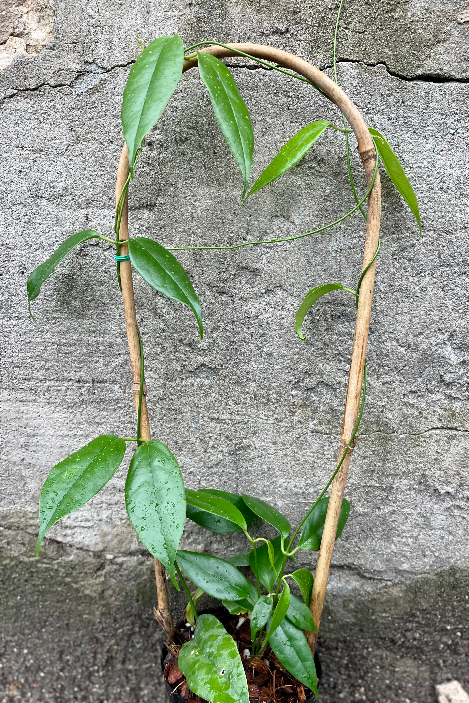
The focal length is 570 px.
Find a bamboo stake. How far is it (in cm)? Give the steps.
Pixel: (361, 309)
Edges: (285, 52), (311, 647)
Span in pixels = sqrt((311 - 285)^2 + (647 - 52)^2) = 596 px
Physical span: about 51.9 cm
Depth = focal length * physical span / span in pixels = 570 * 51.9 / 596 = 49.6 cm
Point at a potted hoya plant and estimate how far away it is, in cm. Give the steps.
Pixel: (155, 480)
Edges: (224, 701), (229, 47)
Span in pixels = sqrt((229 - 224)^2 + (701 - 47)^2) = 654 px
Physical span: about 58.1 cm
Depth = focal length * physical span / span in pixels = 570 * 58.1 / 654 = 50.6 cm
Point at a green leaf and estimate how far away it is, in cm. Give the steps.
Pixel: (156, 501)
Edges: (149, 442), (177, 588)
Span in pixels = sqrt((177 - 149)^2 + (588 - 442)^2) = 149 px
Physical span: about 12.0 cm
Depth = focal length * physical span / span in pixels = 570 * 12.0 / 149 = 45.9 cm
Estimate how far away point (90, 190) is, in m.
0.60
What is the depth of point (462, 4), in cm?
54.3
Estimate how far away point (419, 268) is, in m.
0.59
